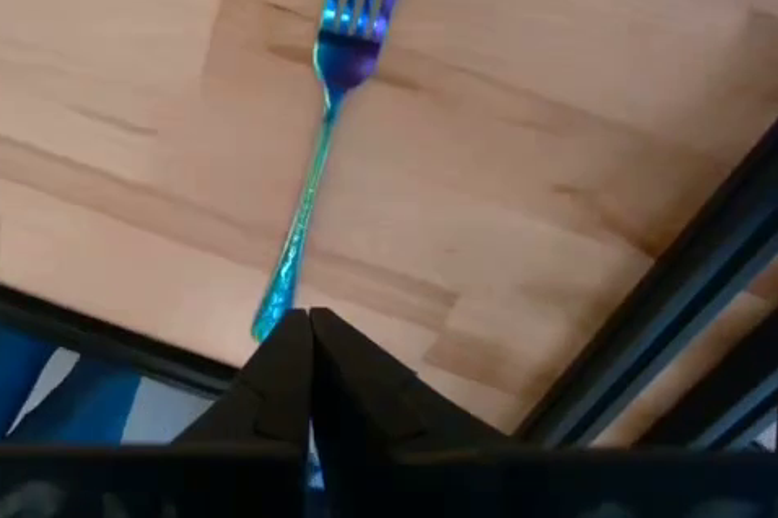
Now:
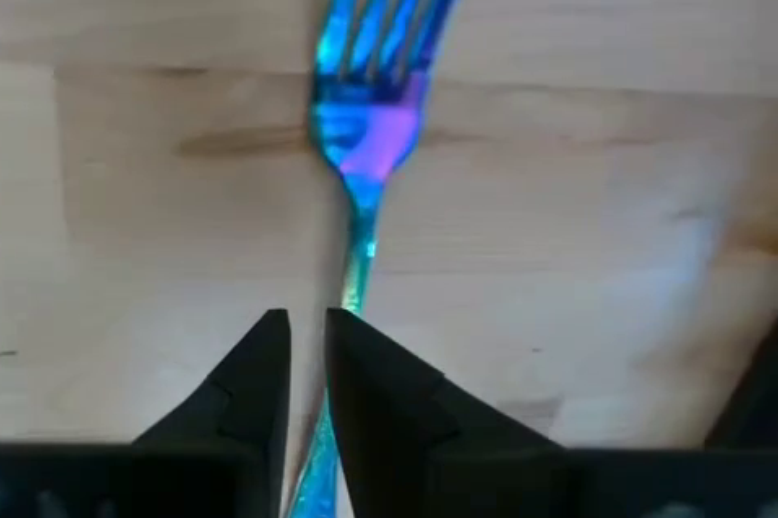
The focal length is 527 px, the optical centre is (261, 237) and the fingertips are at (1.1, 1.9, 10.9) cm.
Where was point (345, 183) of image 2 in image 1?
[323, 88]
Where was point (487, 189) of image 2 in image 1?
[431, 126]
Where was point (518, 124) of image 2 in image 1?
[459, 91]
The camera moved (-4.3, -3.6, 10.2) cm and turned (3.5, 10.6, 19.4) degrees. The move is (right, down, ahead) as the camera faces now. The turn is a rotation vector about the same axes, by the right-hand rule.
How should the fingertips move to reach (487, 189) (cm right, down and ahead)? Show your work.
Match in image 1: (431, 126)
Lens distortion: small
With the camera's turn undone = (431, 126) rotated by (-3.5, -10.6, -19.4) degrees = (290, 130)
Shift in x = 290 - 487 = -197 px
Pixels from centre = 290 - 261 = 29 px
Depth = (focal length × move right - pixels from centre × move ahead) / shift = (527 × (-4.3) - 29 × 10.2) / (-197) = (-2266.1 - 295.8) / (-197) = -2561.9 / (-197) = 13.0 cm
Right of the camera = (x - centre x) × depth / focal length = (487 - 261) × 13.0 / 527 = 5.6 cm
Down from the camera = (y - centre y) × depth / focal length = (189 - 237) × 13.0 / 527 = -1.2 cm
From the fingertips = (right, down, depth) - fingertips = (5.6, -1.2, 13.0) - (1.1, 1.9, 10.9) = (4.5, -3.1, 2.1) cm
Between the fingers? no
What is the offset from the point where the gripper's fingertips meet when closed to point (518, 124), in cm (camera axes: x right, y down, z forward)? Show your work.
Match in image 1: (459, 91)
Lens distortion: small
With the camera's turn undone = (459, 91) rotated by (-3.5, -10.6, -19.4) degrees = (303, 92)
Shift in x = 303 - 518 = -215 px
Pixels from centre = 303 - 261 = 42 px
Depth = (focal length × move right - pixels from centre × move ahead) / shift = (527 × (-4.3) - 42 × 10.2) / (-215) = (-2266.1 - 428.4) / (-215) = -2694.5 / (-215) = 12.5 cm
Right of the camera = (x - centre x) × depth / focal length = (518 - 261) × 12.5 / 527 = 6.1 cm
Down from the camera = (y - centre y) × depth / focal length = (124 - 237) × 12.5 / 527 = -2.7 cm
From the fingertips = (right, down, depth) - fingertips = (6.1, -2.7, 12.5) - (1.1, 1.9, 10.9) = (5.0, -4.6, 1.6) cm
Between the fingers? no
